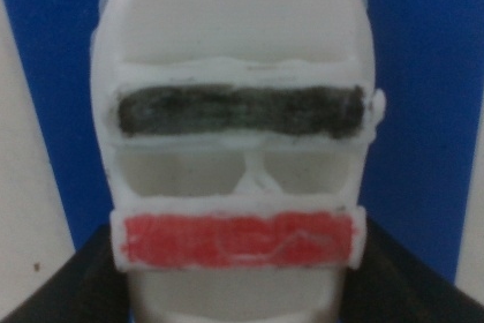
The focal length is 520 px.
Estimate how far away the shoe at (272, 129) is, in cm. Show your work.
Real size: about 4.8 cm
Edges: (96, 129), (375, 129)
Apparent size = 375 - 96 = 279 px
Distance from the camera = focal length * real size / apparent size = 520 * 4.8 / 279 = 8.9 cm
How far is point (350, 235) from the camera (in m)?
0.091
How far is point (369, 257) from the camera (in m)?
0.100
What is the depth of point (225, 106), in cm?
8.7
